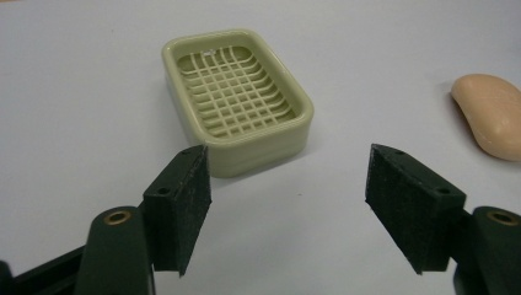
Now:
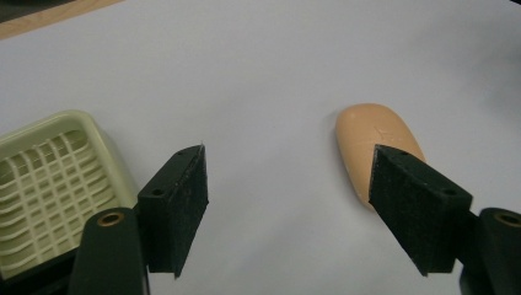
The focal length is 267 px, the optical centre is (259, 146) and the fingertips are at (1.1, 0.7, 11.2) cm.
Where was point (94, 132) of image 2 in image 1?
[268, 50]
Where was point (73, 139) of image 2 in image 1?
[236, 52]
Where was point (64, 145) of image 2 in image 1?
[230, 55]
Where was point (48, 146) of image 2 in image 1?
[218, 53]
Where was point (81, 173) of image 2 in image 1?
[248, 78]
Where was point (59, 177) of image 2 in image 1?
[231, 76]
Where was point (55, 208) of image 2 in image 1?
[233, 97]
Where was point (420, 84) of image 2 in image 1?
out of view
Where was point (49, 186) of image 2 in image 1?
[224, 80]
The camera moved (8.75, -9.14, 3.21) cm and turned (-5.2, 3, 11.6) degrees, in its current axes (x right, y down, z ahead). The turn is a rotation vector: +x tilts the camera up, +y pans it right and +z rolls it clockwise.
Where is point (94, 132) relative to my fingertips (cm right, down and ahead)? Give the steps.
Match in image 1: (268, 50)
Lens distortion: small
With the camera's turn undone = (268, 50) rotated by (5.2, -3, -11.6) degrees = (231, 23)
Disparity in x = 231 - 94 = 137 px
Pixels from centre = 231 - 259 = -28 px
Depth = (focal length × move right - pixels from centre × move ahead) / disparity = (267 × 8.75 - (-28) × 3.21) / 137 = (2336.25 - (-89.88)) / 137 = 2426.13 / 137 = 17.7 cm
Right of the camera ≈ -11.1 cm
Down from the camera ≈ -1.0 cm
From the fingertips = (right, down, depth) - fingertips = (-11.1, -1.0, 17.7) - (1.1, 0.7, 11.2) = (-12.2, -1.7, 6.5) cm
Would closing now pinch that exact spot? no
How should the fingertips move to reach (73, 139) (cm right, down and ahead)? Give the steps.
Match in image 1: (236, 52)
Lens distortion: small
With the camera's turn undone = (236, 52) rotated by (5.2, -3, -11.6) degrees = (199, 31)
Disparity in x = 199 - 73 = 126 px
Pixels from centre = 199 - 259 = -60 px
Depth = (focal length × move right - pixels from centre × move ahead) / disparity = (267 × 8.75 - (-60) × 3.21) / 126 = (2336.25 - (-192.6)) / 126 = 2528.85 / 126 = 20.1 cm
Right of the camera ≈ -14.2 cm
Down from the camera ≈ -0.6 cm
From the fingertips = (right, down, depth) - fingertips = (-14.2, -0.6, 20.1) - (1.1, 0.7, 11.2) = (-15.3, -1.3, 8.9) cm
Would closing now pinch that exact spot? no
